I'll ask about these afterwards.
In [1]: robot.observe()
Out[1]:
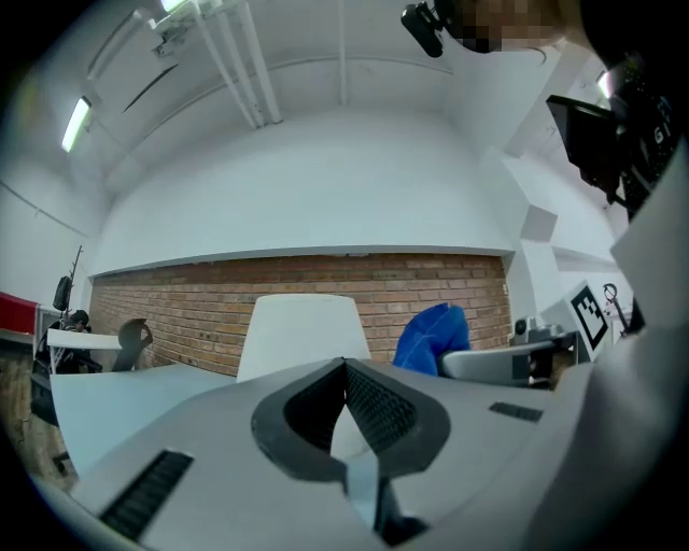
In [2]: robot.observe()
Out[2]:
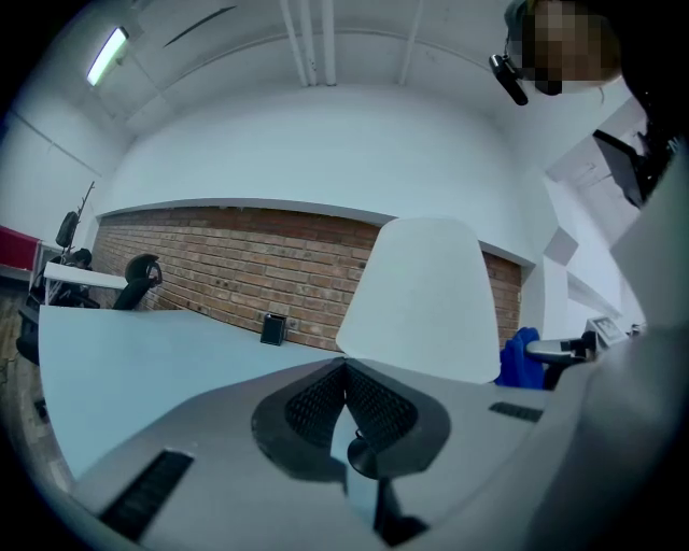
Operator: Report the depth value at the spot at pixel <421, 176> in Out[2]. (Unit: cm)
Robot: 76.0 cm.
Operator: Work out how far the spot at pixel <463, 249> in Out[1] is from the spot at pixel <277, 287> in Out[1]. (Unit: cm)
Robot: 103.6 cm.
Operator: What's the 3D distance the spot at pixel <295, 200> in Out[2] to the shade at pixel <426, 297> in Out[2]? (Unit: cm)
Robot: 77.6 cm.
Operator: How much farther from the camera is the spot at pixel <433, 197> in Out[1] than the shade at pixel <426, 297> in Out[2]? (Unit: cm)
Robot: 67.5 cm.
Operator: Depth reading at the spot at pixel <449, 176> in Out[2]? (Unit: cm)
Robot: 76.5 cm.
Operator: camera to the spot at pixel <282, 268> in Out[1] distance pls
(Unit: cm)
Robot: 87.9 cm.
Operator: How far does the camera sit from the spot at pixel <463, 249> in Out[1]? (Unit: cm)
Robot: 75.5 cm.
